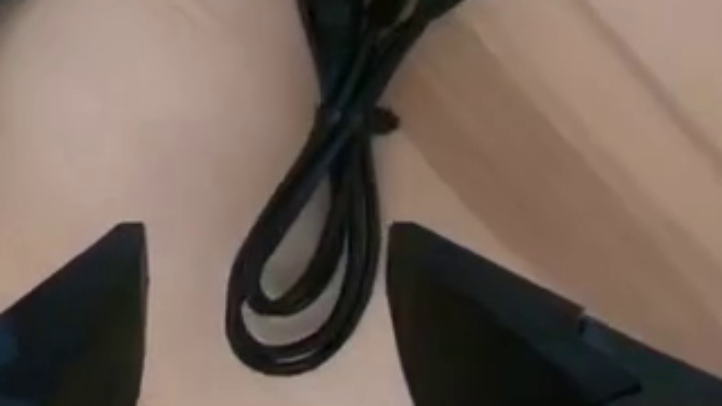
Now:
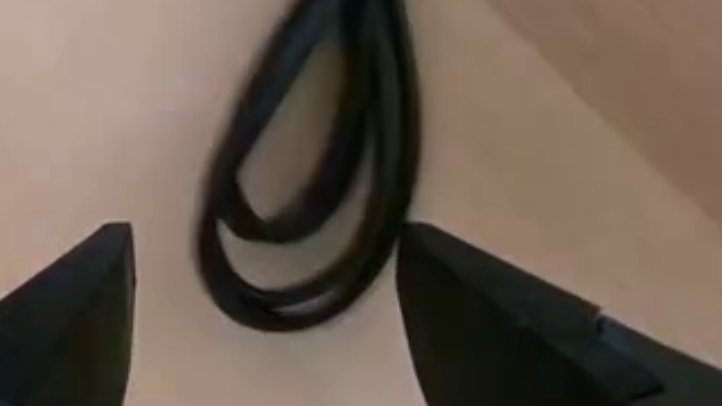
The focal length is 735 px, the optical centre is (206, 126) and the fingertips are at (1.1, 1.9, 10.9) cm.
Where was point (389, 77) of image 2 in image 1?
[360, 204]
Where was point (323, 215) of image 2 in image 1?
[312, 297]
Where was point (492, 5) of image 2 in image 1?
[432, 165]
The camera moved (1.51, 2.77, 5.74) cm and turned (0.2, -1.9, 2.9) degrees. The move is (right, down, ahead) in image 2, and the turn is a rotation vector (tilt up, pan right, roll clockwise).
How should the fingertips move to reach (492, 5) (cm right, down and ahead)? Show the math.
In image 1: (432, 165)
Lens distortion: small
With the camera's turn undone = (432, 165) rotated by (-0.2, 1.9, -2.9) degrees = (461, 156)
Parallax in y = 156 - 5 = 151 px
Pixels from centre = 156 - 126 = 30 px
Depth = (focal length · move down - pixels from centre · move ahead) / parallax = (735 · 2.77 - 30 · 5.74) / 151 = (2035.95 - 172.2) / 151 = 1863.75 / 151 = 12.3 cm
Right of the camera = (x - centre x) · depth / focal length = (492 - 206) · 12.3 / 735 = 4.8 cm
Down from the camera = (y - centre y) · depth / focal length = (5 - 126) · 12.3 / 735 = -2.0 cm
From the fingertips = (right, down, depth) - fingertips = (4.8, -2.0, 12.3) - (1.1, 1.9, 10.9) = (3.7, -3.9, 1.4) cm
Between the fingers? no
